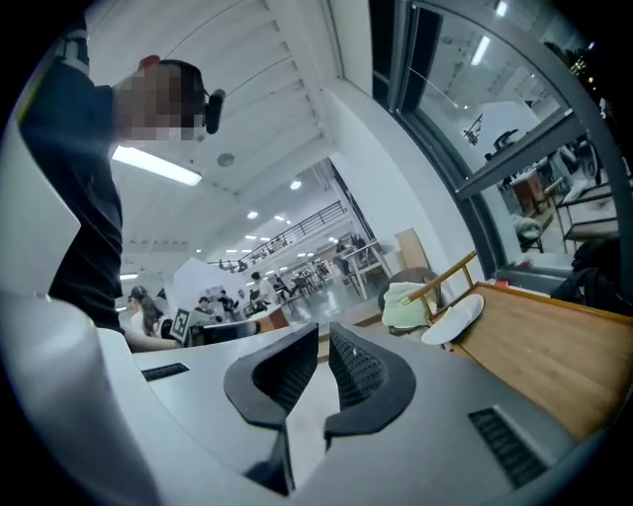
real distance the spot at pixel [420, 189] to the slipper located at [455, 317] (feet) = 2.7
camera range to the slipper located at [455, 317] (feet) = 1.2
farther object (the spot at pixel [406, 244] | the spot at pixel [420, 189]) = spot at pixel [406, 244]
